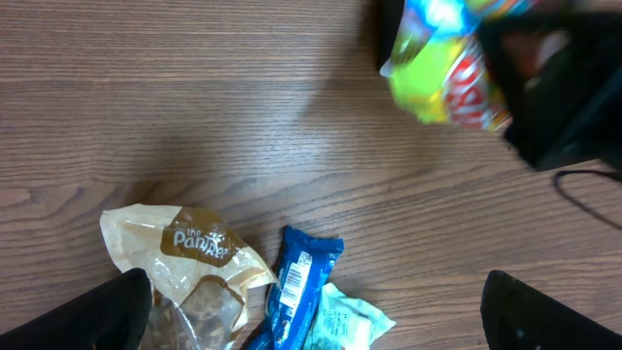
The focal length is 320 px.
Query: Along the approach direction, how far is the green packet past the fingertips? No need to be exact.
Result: 13 centimeters
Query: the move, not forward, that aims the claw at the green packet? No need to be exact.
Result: Right: 4 centimeters / down: 17 centimeters
